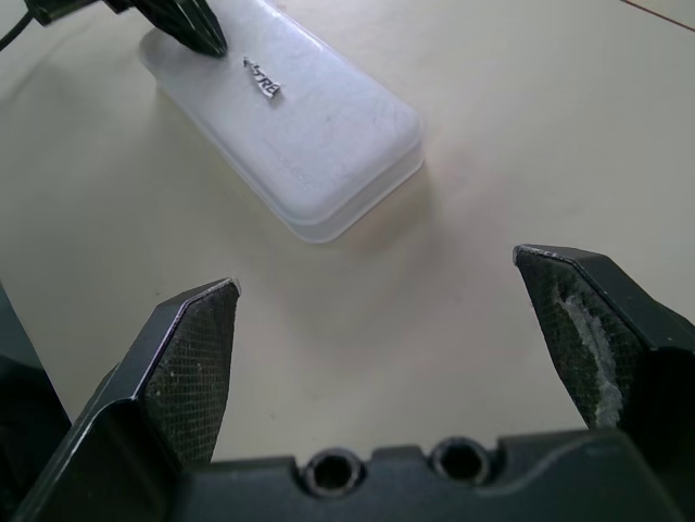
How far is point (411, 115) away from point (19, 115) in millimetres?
289

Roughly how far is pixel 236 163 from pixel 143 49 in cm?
12.8

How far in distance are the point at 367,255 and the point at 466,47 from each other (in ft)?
0.50

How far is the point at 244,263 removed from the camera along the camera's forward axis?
0.23m

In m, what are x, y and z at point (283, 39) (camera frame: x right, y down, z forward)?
(-0.033, -0.124, 0.241)

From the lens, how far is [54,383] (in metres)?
0.22

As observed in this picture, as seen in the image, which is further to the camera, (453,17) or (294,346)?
(453,17)

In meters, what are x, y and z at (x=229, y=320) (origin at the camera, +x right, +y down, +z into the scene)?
(-0.026, 0.014, 0.099)

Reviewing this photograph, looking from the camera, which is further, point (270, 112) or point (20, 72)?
point (20, 72)

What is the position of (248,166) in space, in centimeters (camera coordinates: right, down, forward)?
(-4.8, -4.8, 21.9)

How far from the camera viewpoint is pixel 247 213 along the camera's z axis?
9.46 inches

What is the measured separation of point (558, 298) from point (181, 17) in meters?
0.25

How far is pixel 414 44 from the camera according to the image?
27.1 cm

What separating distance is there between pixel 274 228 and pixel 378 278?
0.06 meters

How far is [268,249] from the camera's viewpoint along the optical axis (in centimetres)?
22.9

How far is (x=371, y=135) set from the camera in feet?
0.68

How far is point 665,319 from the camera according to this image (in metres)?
0.06

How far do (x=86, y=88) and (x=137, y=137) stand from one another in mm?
74

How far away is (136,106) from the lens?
0.29 metres

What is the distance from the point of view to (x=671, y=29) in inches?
10.00

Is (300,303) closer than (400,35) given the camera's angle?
Yes
